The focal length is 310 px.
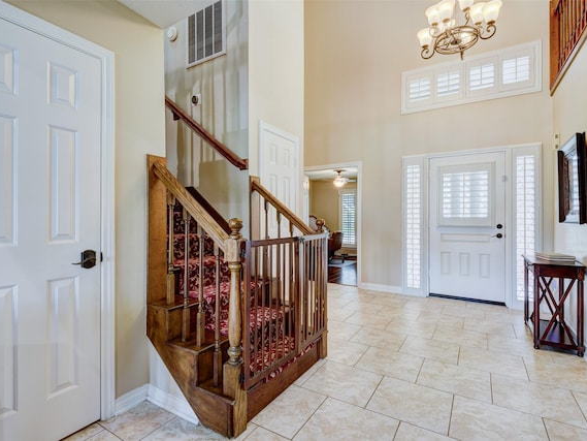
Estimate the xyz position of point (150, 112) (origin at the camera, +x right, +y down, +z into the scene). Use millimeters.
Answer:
(-964, -728, 2059)

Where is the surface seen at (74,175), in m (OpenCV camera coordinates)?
(-1.21, -0.25, 1.70)

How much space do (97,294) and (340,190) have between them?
27.6 ft

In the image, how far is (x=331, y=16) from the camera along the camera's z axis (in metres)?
5.40

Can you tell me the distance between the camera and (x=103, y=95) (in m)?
1.80

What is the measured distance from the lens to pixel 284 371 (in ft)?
6.93

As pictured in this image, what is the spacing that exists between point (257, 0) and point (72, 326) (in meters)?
3.30

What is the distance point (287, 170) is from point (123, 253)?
2.10 meters

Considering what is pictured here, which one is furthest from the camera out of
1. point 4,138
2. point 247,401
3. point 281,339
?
point 281,339

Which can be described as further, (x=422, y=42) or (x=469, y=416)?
(x=422, y=42)

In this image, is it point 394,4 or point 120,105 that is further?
point 394,4

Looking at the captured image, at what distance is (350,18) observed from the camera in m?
5.17

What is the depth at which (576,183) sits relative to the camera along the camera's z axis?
8.93ft

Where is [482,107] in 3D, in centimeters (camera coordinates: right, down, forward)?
(253, -151, 413)

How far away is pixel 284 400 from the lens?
2015 mm

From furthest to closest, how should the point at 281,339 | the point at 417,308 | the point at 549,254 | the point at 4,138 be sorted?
1. the point at 417,308
2. the point at 549,254
3. the point at 281,339
4. the point at 4,138

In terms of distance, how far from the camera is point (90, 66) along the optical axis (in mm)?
1742

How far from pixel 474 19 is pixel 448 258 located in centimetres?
292

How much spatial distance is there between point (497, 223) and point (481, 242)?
1.04ft

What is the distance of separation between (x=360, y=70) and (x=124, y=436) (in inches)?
210

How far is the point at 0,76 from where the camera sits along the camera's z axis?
1420 mm

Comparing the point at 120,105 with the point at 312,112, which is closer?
the point at 120,105

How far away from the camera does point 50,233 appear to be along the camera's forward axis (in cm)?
160
